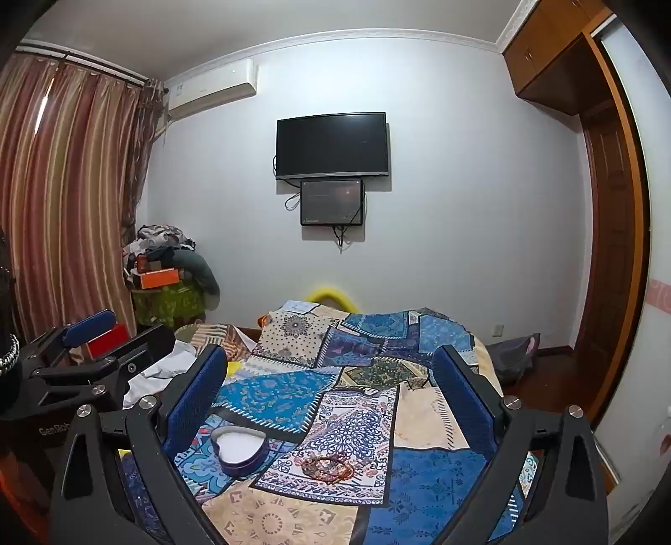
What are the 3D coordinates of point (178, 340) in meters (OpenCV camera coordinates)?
(-0.770, 0.325, 1.163)

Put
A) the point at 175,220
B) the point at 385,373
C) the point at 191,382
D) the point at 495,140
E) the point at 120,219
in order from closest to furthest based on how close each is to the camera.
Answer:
1. the point at 191,382
2. the point at 385,373
3. the point at 495,140
4. the point at 120,219
5. the point at 175,220

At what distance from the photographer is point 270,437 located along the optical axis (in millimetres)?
400

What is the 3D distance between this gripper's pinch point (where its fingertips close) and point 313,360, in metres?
0.702

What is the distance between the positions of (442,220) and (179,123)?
7.501ft

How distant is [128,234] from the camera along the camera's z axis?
1723mm

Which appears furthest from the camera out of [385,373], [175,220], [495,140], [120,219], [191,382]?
[175,220]

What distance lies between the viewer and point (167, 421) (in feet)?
0.204

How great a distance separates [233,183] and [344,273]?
1.036 metres

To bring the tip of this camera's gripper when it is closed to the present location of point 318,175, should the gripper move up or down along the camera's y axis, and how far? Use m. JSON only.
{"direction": "up", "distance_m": 0.672}

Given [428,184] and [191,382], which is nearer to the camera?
[191,382]

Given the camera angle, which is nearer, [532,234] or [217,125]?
[532,234]

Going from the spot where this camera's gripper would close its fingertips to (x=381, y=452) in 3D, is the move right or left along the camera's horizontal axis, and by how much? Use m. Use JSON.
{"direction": "right", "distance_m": 0.081}

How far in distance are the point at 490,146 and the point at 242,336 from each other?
6.301 ft

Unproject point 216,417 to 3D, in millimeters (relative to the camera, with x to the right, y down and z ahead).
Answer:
(-217, 276, 425)

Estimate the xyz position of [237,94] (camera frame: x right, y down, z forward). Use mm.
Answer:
(-687, -1419, 1554)

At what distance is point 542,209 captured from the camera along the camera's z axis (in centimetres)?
132.0

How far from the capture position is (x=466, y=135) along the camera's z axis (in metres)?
1.355

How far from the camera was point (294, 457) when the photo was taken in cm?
31.6

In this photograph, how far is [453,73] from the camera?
4.149 feet

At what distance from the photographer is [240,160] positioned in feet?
5.531

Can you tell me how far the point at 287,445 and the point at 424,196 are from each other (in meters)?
1.537

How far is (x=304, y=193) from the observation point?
1.567 metres

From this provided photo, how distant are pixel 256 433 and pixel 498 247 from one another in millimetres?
1730

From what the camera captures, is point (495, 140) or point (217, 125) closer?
point (495, 140)

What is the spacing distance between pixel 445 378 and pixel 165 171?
8.112 ft

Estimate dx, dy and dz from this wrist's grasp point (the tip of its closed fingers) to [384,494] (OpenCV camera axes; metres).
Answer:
(0.071, 0.232, 0.101)
